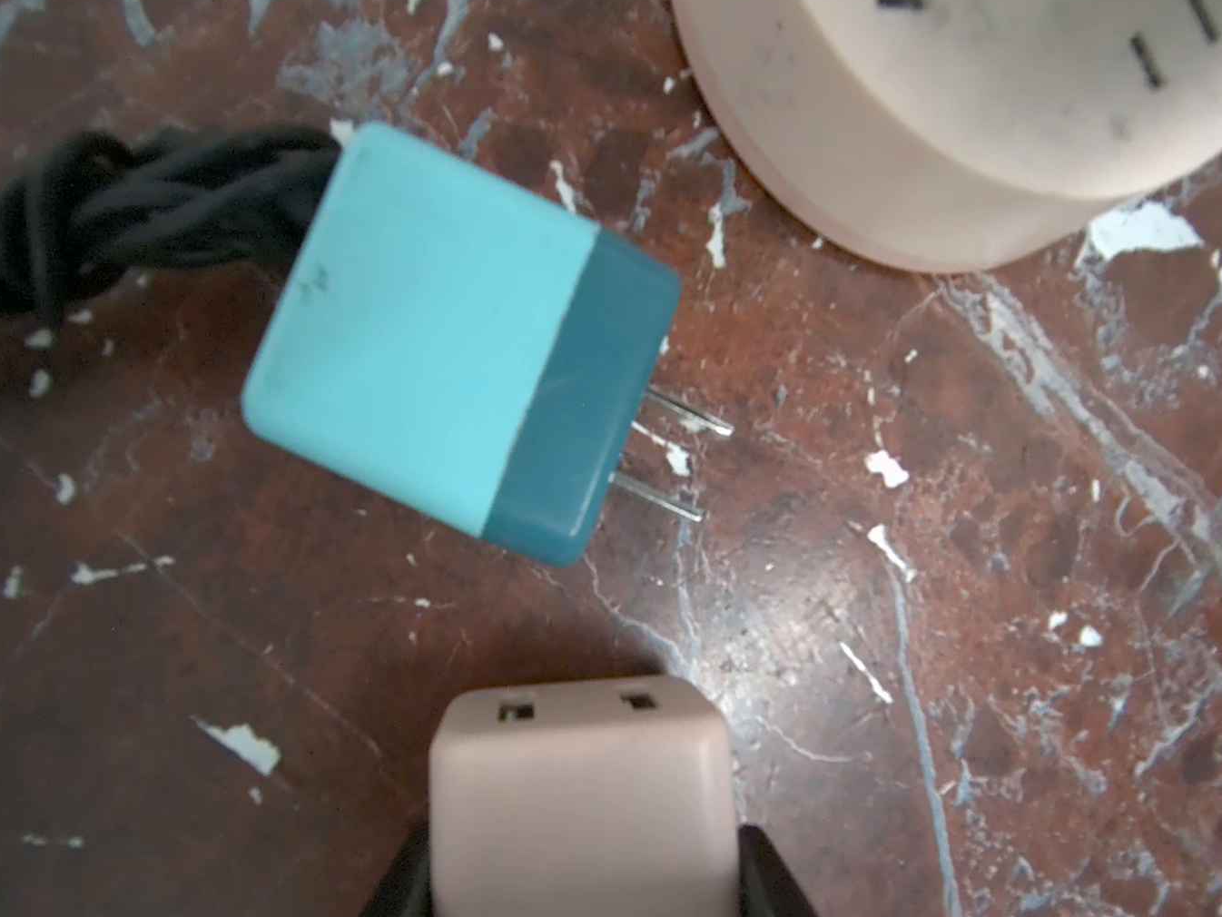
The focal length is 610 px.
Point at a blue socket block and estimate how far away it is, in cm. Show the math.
Location: (468, 326)
Edges: (292, 268), (631, 422)
Span in the image = sqrt((631 - 292)^2 + (422 - 268)^2) = 372 px
Physical span: about 4.4 cm
Distance from the camera = focal length * physical span / span in the image = 610 * 4.4 / 372 = 7.2 cm
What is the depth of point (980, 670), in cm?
11.9
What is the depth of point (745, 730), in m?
0.110
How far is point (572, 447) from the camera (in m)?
0.076
